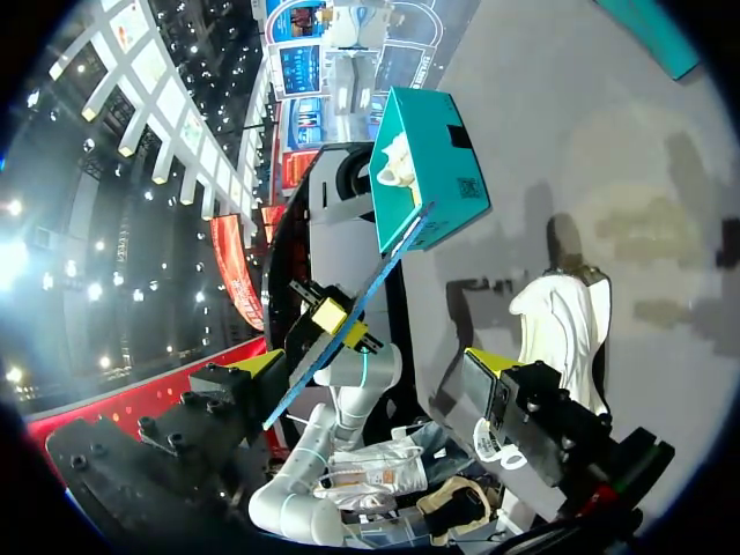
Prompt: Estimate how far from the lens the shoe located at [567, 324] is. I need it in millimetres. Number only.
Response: 177

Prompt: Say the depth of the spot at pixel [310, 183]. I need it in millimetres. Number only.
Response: 2779

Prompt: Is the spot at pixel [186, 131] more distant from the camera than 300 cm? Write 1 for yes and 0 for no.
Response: 1

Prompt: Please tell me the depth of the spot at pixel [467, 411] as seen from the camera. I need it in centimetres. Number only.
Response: 52.5

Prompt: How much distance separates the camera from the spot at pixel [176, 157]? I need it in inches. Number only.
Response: 151.9

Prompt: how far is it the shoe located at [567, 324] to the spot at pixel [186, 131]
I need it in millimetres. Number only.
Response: 6918

